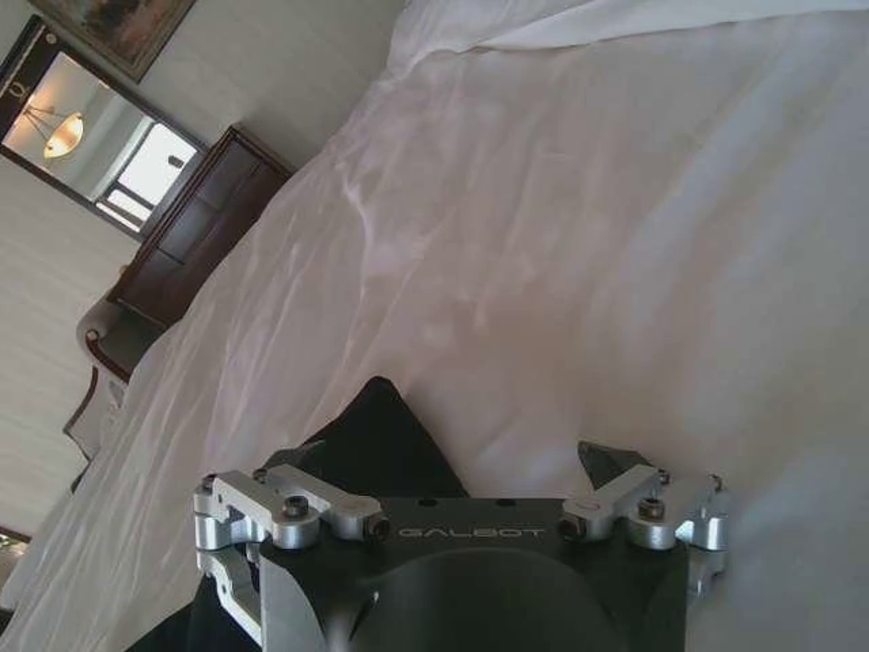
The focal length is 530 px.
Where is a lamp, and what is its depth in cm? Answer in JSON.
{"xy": [64, 136], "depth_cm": 288.3}
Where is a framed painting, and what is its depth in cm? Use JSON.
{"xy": [128, 33], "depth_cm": 279.2}
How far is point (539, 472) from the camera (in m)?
0.207
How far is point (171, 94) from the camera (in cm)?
295.3
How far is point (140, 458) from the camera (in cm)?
76.2
